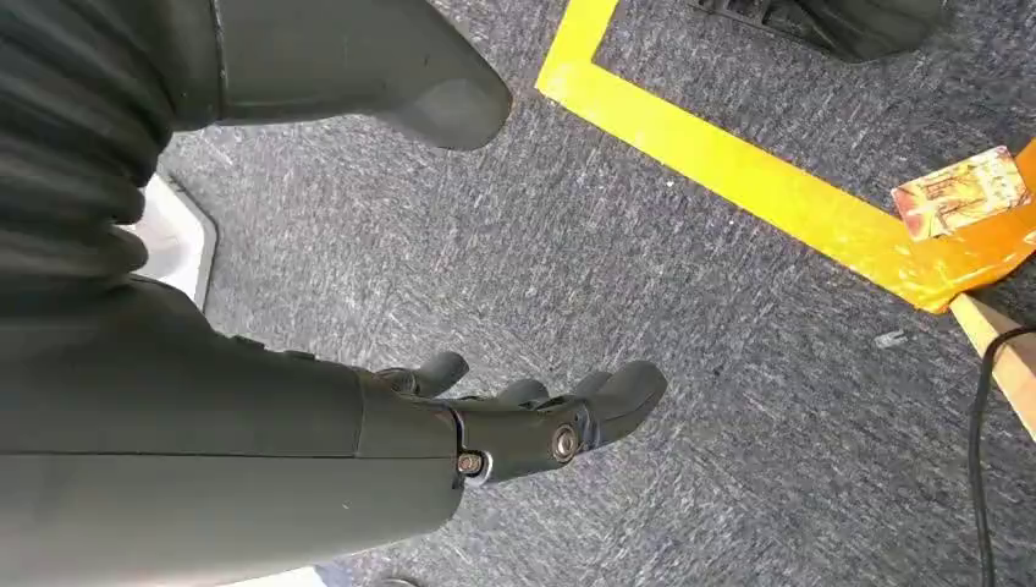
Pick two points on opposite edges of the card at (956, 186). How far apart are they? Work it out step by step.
Real size ≈ 7.3 cm
Edges: (948, 166), (971, 223)
Apparent size = √((971 - 948)² + (223 - 166)²) = 61 px
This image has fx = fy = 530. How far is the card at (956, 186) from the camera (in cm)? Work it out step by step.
Distance from the camera = focal length × real size / apparent size = 530 × 7.3 / 61 = 63.4 cm
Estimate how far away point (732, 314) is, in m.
0.794
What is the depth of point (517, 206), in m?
0.990
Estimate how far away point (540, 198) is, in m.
0.960
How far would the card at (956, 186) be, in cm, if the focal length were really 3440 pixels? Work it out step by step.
Distance from the camera = focal length × real size / apparent size = 3440 × 7.3 / 61 = 411.7 cm
